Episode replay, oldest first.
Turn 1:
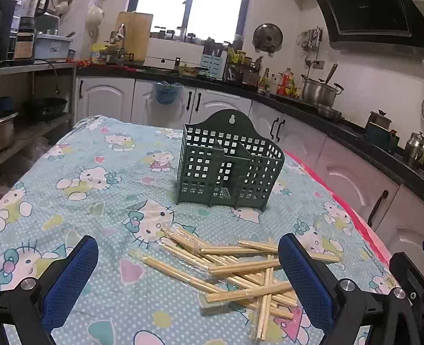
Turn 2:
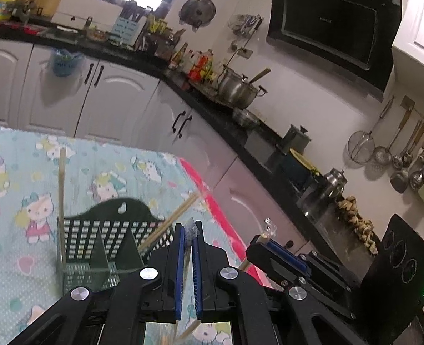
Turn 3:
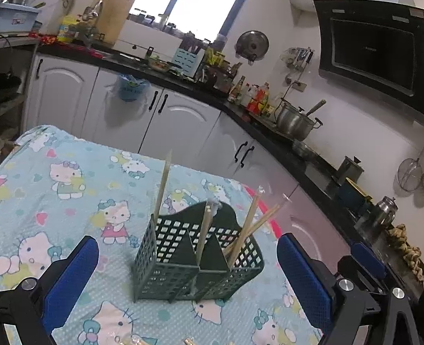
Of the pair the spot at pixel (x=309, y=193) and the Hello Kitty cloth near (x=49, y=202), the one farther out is the spot at pixel (x=309, y=193).
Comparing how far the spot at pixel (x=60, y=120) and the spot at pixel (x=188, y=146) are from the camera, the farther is the spot at pixel (x=188, y=146).
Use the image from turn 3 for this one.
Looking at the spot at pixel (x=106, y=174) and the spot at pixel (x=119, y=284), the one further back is the spot at pixel (x=106, y=174).
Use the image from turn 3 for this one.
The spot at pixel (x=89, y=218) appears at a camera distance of 14.1 in.
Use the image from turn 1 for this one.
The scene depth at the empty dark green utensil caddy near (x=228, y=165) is 15.4 in.
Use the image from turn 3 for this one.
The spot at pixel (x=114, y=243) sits 13.5 in from the camera.
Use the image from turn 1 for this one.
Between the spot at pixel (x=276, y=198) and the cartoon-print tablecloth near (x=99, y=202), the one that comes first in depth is the cartoon-print tablecloth near (x=99, y=202).
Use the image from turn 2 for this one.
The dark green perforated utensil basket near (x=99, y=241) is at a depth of 10.6 in.
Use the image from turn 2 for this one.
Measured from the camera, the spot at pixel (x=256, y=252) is 6.2 in away.
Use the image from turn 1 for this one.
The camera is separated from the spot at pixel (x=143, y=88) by 52.7 in.
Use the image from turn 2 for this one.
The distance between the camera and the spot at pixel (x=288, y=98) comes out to 50.4 in.
